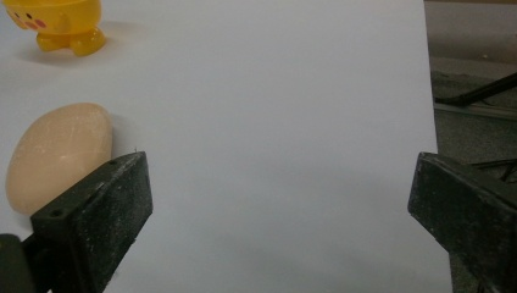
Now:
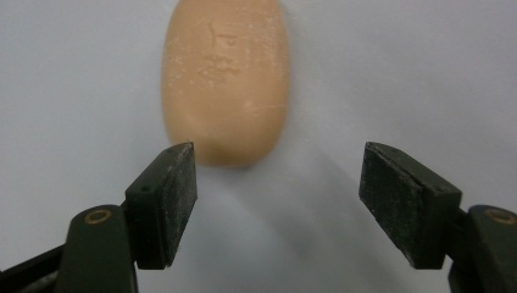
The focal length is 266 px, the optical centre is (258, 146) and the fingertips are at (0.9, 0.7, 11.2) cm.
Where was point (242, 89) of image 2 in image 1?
[67, 147]
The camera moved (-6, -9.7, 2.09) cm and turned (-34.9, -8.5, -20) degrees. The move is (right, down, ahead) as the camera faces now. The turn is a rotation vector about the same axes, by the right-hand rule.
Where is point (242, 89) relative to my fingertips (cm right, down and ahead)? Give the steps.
In image 1: (67, 147)
Lens distortion: small
Without the rotation = (67, 147) rotated by (34.9, 8.5, 20) degrees = (121, -105)
Shift in y = -105 − 89 = -194 px
Pixels from centre = -105 − 146 = -251 px
Depth = (focal length × move down − pixels from centre × move ahead) ÷ shift = (266 × (-9.7) − (-251) × 2.09) ÷ (-194) = (-2580.2 − (-524.59)) ÷ (-194) = -2055.61 ÷ (-194) = 10.6 cm
Right of the camera = (x − centre x) × depth ÷ focal length = (242 − 258) × 10.6 ÷ 266 = -0.6 cm
Down from the camera = (y − centre y) × depth ÷ focal length = (89 − 146) × 10.6 ÷ 266 = -2.3 cm
Offset = (right, down, depth) − fingertips = (-0.6, -2.3, 10.6) − (0.9, 0.7, 11.2) = (-1.5, -3.0, -0.6) cm
Between the fingers? no
